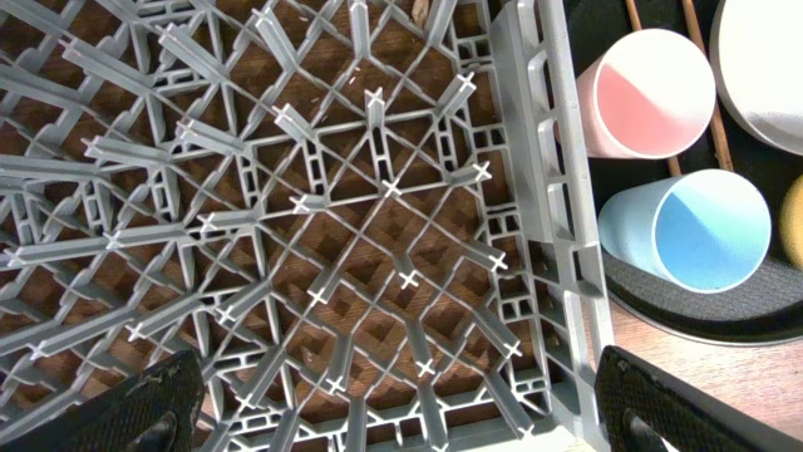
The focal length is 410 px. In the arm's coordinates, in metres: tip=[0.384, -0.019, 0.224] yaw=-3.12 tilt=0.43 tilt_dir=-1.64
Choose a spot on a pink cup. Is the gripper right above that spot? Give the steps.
Pink cup: pixel (645, 87)
Going straight down, the gripper lands at: (388, 262)
Offset right in the image ≈ 0.166 m
Offset up in the image ≈ 0.122 m
Image right, in the arm's axes = (cos(yaw), sin(yaw)) = (cos(-3.12), sin(-3.12)) = (-1.000, -0.022)
Image up, in the arm's axes = (-sin(yaw), cos(yaw)) = (0.022, -1.000)
Move = offset right × image right + offset up × image up = 0.166 × (-1.000, -0.022) + 0.122 × (0.022, -1.000) = (-0.163, -0.126) m
New position = tip + move = (0.384, -0.019) + (-0.163, -0.126) = (0.221, -0.145) m
Length of the move = √((-0.163)² + (-0.126)²) = 0.206 m
Lined up (within 0.02 m)? 0.206 ≥ 0.02, so no
